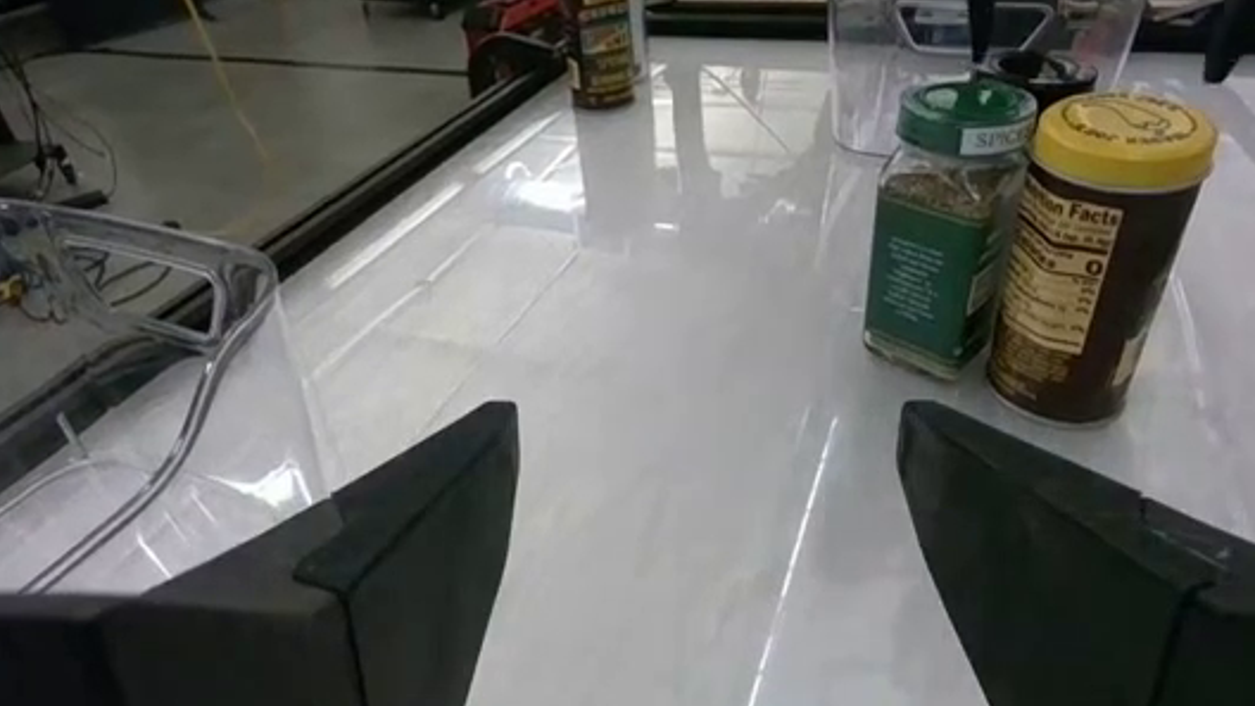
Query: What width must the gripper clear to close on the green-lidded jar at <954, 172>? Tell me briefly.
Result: It measures about 5 cm.
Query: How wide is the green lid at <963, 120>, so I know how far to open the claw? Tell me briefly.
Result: Best guess: 4 cm.
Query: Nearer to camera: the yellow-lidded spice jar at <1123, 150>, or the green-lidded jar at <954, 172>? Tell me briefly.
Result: The nearer one is the yellow-lidded spice jar.
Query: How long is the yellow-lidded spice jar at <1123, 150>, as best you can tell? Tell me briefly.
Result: It comes to about 11 cm.
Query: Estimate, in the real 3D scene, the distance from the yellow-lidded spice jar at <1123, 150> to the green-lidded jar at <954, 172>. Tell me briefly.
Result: Approximately 5 cm.
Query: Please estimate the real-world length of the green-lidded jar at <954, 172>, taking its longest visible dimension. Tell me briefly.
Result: That's around 11 cm.
